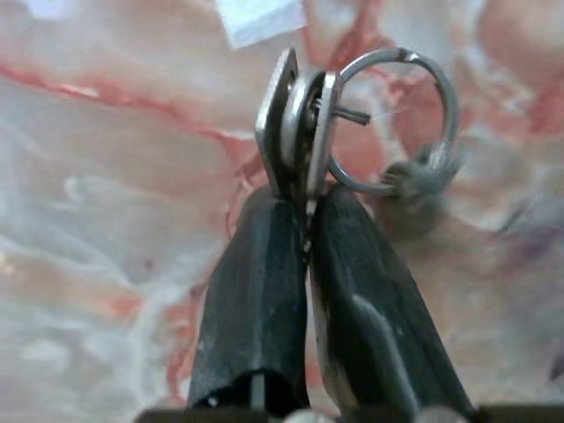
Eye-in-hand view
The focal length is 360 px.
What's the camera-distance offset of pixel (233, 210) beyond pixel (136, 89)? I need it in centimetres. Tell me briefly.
Taking pixel (136, 89) as the reference, pixel (233, 210) is farther away by 3.8 cm.

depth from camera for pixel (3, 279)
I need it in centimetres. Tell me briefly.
In this image, the depth of pixel (3, 279) is roughly 20.1 cm.

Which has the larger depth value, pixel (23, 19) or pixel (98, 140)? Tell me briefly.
Seen from the camera, of pixel (23, 19) and pixel (98, 140) the further one is pixel (98, 140).

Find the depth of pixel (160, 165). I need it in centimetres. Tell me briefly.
Measured from the camera, pixel (160, 165) is 19.2 cm away.

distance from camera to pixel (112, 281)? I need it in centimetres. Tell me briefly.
Pixel (112, 281) is at a depth of 21.6 cm.

